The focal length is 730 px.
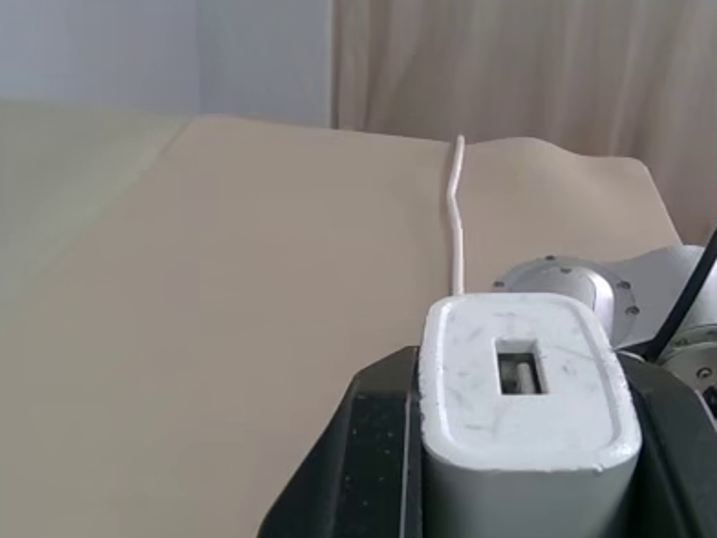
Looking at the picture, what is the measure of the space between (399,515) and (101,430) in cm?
29.9

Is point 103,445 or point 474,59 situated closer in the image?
point 103,445

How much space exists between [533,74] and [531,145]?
0.722 meters

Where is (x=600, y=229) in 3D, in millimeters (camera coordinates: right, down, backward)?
(180, -29, -526)

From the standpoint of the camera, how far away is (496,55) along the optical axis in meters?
1.328

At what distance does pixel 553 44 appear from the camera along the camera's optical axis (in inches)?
51.35

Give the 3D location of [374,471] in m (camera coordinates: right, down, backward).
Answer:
(0.001, 0.019, -0.066)

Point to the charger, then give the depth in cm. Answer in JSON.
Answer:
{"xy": [529, 502], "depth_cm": 6.5}

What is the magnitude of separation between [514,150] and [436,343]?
1.981 ft

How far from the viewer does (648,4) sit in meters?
1.243

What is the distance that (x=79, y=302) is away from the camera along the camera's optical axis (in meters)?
0.426

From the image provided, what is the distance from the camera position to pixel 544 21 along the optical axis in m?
1.285

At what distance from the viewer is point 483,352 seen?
81mm

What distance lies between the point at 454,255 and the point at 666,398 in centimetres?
41.0

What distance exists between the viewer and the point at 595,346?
8.1 centimetres

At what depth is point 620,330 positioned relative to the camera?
262 millimetres

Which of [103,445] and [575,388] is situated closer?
[575,388]

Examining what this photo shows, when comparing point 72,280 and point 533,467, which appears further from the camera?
point 72,280
